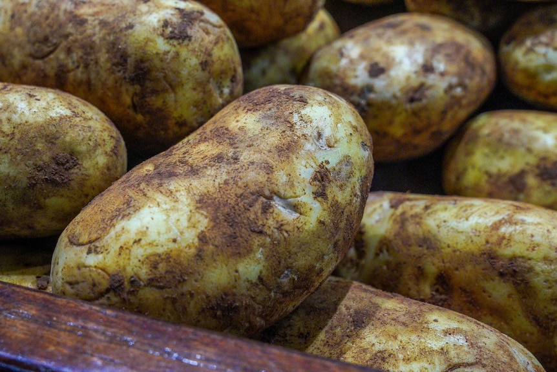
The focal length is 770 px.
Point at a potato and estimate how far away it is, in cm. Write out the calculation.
Position in the image: (227, 215)
Opposite edges: (56, 292), (369, 140)
Span in pixels = √((369 − 56)² + (292 − 140)²) = 348 px
Real span ≈ 11.5 cm
Distance from the camera = focal length × real span ÷ span in pixels = 770 × 11.5 ÷ 348 = 25.4 cm
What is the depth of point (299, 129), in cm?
26.9
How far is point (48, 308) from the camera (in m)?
0.224
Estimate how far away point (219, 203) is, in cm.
25.2
